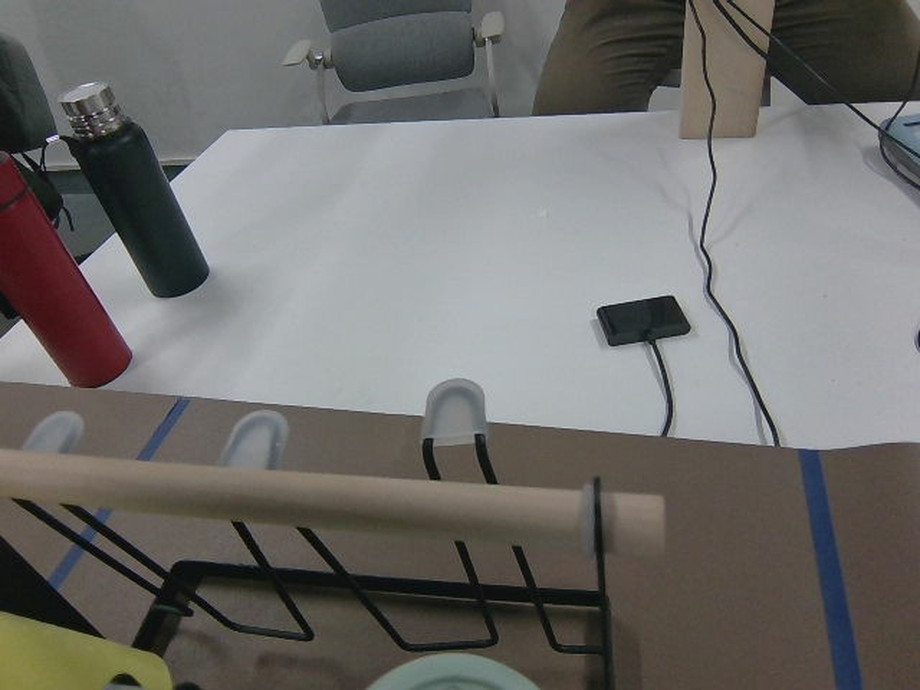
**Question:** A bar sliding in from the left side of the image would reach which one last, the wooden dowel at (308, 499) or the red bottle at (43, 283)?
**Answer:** The wooden dowel.

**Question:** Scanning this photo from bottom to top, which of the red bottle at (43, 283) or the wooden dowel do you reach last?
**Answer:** The red bottle.

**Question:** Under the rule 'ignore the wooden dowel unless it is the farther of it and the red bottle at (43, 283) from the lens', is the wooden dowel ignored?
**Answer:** Yes.

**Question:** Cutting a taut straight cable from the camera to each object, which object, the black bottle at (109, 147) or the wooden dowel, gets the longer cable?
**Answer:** The black bottle.

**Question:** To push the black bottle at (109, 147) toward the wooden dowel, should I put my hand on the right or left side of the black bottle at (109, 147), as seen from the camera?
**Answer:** Left.

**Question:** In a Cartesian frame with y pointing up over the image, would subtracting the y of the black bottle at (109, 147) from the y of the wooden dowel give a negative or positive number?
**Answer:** Negative.

